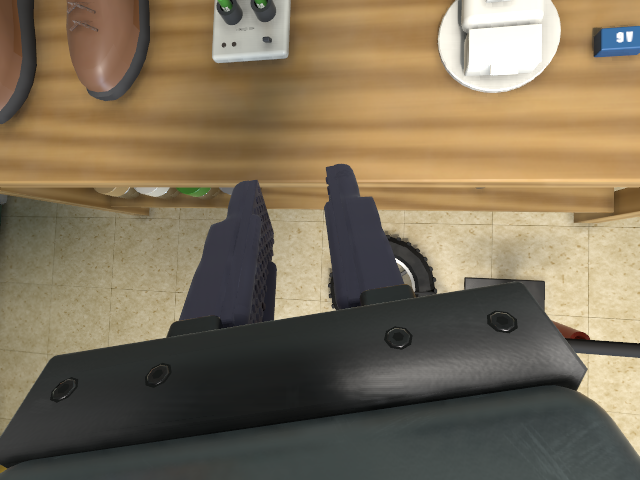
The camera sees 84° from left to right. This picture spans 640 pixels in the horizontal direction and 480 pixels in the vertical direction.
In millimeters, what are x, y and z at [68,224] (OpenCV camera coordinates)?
(-1122, -69, 1575)

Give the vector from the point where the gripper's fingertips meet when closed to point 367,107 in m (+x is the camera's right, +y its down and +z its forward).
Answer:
(0.072, -0.158, 0.312)

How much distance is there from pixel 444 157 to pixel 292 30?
27.3cm

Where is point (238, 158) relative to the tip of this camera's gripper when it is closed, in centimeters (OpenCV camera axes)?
(-10.5, -9.7, 34.2)

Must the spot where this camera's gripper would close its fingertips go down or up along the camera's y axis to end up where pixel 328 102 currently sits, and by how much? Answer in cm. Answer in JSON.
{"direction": "up", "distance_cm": 16.8}

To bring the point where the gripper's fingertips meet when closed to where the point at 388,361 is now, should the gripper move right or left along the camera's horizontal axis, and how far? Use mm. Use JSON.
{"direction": "right", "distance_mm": 21}

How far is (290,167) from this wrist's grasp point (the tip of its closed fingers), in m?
0.339

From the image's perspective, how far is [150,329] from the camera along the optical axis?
1478mm

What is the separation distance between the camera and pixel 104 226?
1540mm

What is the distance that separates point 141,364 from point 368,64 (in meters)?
0.485

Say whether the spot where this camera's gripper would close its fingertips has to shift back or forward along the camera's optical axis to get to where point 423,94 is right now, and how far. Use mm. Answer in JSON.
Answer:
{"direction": "forward", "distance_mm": 299}

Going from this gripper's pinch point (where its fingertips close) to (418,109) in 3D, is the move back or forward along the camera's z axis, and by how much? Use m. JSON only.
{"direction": "forward", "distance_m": 0.300}

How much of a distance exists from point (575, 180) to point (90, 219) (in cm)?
173.8

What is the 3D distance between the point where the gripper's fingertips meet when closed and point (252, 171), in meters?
0.356

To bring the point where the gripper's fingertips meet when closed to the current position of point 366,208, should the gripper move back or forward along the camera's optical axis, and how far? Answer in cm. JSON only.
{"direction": "back", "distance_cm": 4.0}

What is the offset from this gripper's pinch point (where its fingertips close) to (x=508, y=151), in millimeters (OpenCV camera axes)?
(239, -91, 278)

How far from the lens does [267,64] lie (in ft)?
1.616

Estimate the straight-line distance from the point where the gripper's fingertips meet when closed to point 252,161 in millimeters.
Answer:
360

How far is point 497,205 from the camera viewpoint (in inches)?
41.21

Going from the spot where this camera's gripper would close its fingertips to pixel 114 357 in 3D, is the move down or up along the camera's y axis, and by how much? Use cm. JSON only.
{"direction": "down", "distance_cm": 3.9}
